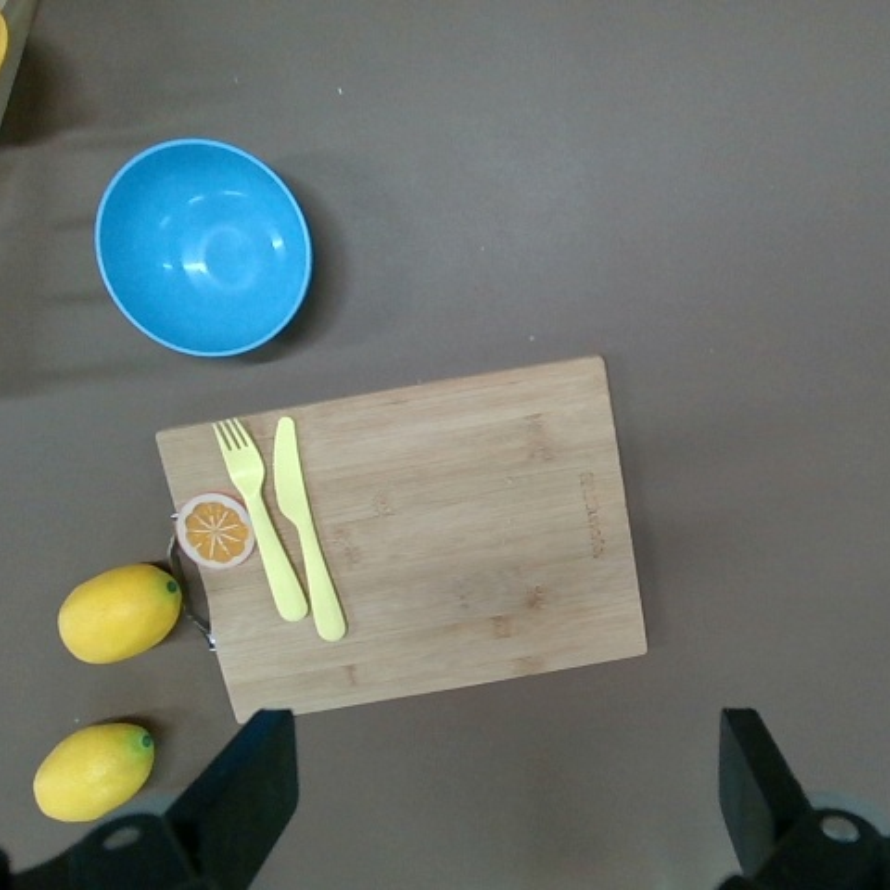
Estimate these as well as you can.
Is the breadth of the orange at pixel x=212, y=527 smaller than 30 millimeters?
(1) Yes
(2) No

(2) No

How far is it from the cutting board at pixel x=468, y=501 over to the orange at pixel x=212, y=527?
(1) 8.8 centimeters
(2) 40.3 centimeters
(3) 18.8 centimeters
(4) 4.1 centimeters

(3) 18.8 centimeters

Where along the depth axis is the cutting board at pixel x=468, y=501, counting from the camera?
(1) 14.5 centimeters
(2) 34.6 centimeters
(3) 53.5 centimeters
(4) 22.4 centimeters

(3) 53.5 centimeters

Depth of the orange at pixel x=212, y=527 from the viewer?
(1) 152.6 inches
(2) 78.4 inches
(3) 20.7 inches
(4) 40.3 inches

(3) 20.7 inches

